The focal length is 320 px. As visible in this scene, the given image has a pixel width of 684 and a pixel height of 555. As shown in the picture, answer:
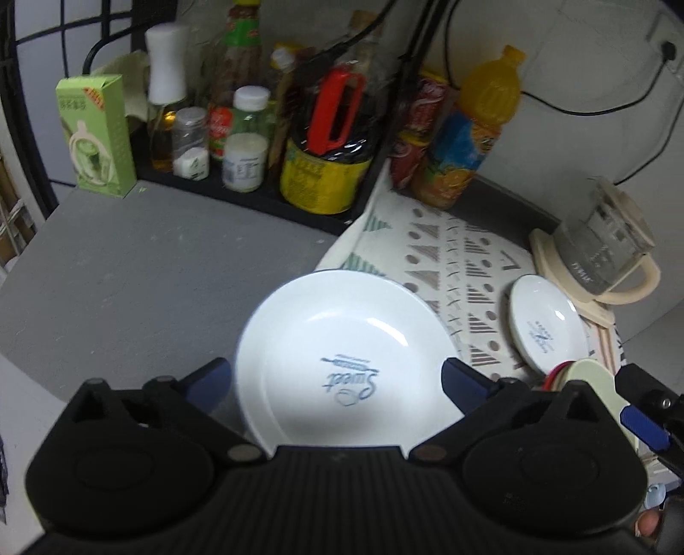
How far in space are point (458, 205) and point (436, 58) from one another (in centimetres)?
24.4

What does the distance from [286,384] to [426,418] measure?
133 millimetres

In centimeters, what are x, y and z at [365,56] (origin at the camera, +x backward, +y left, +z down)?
(-24.9, -2.5, -22.1)

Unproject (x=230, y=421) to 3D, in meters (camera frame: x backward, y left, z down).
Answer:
(-0.247, 0.094, 0.118)

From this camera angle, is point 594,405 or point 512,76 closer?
point 594,405

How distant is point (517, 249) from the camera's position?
1.573 feet

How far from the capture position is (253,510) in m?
0.043

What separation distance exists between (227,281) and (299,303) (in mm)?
89

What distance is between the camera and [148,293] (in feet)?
0.946

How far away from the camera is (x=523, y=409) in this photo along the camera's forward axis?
0.250 ft

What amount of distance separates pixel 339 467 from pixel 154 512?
0.037 m

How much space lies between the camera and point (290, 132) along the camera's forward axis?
32.5cm

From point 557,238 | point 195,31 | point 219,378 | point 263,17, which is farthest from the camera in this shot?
point 557,238

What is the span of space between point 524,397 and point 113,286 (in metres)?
0.360

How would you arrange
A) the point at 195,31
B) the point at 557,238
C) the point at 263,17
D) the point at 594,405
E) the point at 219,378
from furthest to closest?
the point at 557,238
the point at 263,17
the point at 195,31
the point at 219,378
the point at 594,405

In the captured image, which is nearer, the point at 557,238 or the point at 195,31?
the point at 195,31

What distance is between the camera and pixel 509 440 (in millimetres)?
58

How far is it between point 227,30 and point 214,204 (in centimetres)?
22.4

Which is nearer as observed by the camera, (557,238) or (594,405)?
(594,405)

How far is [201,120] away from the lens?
31.2 centimetres

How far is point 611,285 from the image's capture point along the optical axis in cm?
38.6

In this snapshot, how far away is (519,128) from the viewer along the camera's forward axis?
1.348ft

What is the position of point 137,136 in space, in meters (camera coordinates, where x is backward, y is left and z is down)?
(-0.398, 0.328, -0.242)
